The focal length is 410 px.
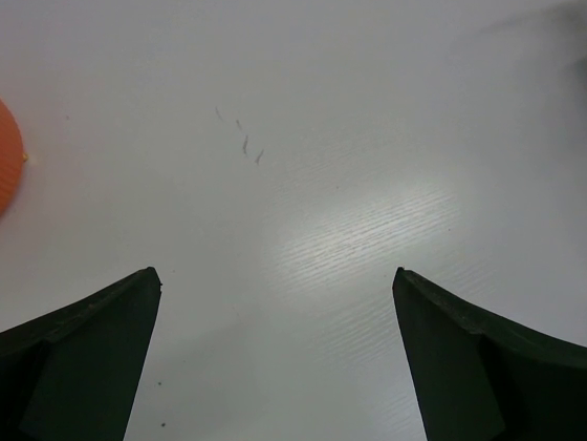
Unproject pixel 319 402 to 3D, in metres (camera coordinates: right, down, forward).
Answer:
(0.022, 0.158, 0.352)

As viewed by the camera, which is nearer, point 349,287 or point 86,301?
point 86,301

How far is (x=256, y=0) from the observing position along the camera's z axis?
413 millimetres

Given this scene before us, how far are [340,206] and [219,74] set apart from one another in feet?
0.559

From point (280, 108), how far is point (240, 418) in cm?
28.0

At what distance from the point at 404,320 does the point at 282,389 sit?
24.4 centimetres

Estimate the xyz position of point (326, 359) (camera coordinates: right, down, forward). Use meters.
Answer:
(0.029, 0.123, 0.359)

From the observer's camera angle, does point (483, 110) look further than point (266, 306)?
Yes

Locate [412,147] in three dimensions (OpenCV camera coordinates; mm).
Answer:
(118, -72, 410)

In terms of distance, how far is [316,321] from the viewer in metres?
0.364

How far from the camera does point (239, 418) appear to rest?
34.0 cm

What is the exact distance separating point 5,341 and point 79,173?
309 mm

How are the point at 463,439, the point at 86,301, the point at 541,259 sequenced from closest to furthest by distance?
the point at 463,439 < the point at 86,301 < the point at 541,259

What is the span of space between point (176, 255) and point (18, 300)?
130 millimetres

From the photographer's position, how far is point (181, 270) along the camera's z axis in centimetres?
35.5

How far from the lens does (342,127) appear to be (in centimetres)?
40.2

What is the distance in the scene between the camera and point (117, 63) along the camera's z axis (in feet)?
1.247

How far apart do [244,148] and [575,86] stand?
1.226 ft

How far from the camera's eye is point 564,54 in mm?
459

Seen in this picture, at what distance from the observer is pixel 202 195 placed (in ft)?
1.212

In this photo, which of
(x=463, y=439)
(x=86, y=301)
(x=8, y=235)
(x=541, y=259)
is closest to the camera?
(x=463, y=439)

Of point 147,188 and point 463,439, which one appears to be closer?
point 463,439

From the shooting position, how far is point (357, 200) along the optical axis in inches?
15.39
